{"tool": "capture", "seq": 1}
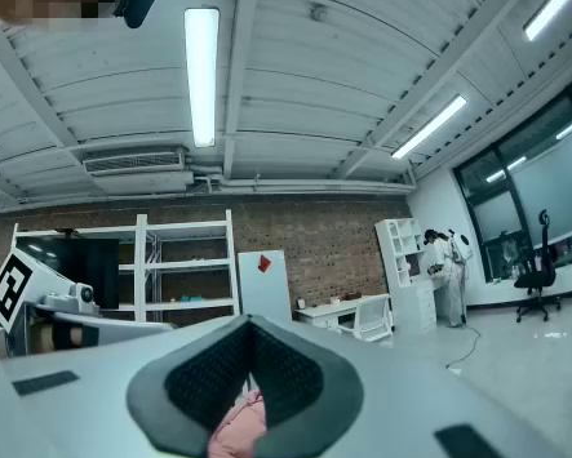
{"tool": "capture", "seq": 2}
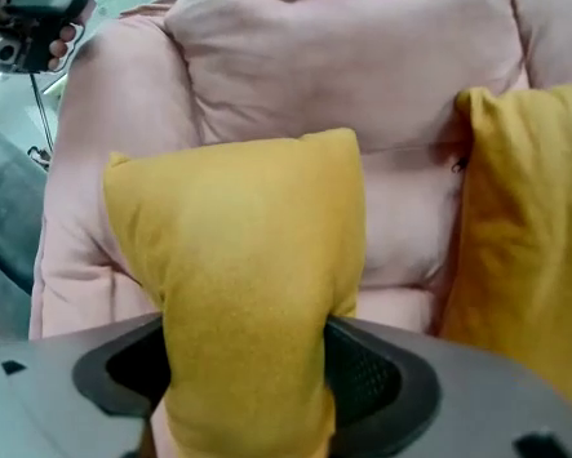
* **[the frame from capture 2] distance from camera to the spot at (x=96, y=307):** 0.4ft.
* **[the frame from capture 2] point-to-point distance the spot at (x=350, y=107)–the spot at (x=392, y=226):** 0.4ft.
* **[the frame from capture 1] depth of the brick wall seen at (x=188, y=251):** 7.6ft.
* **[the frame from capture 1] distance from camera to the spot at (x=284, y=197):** 10.0ft.
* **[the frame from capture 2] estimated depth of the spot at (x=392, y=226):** 0.6ft.
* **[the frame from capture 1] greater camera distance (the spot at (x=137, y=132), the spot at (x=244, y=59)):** The spot at (x=137, y=132).
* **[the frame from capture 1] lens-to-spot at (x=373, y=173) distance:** 11.6ft.
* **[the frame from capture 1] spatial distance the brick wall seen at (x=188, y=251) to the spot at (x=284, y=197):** 5.4ft.
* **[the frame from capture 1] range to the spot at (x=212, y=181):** 7.9ft.
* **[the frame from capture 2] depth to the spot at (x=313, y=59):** 0.4ft.
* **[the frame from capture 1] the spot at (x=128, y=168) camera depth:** 5.5ft.
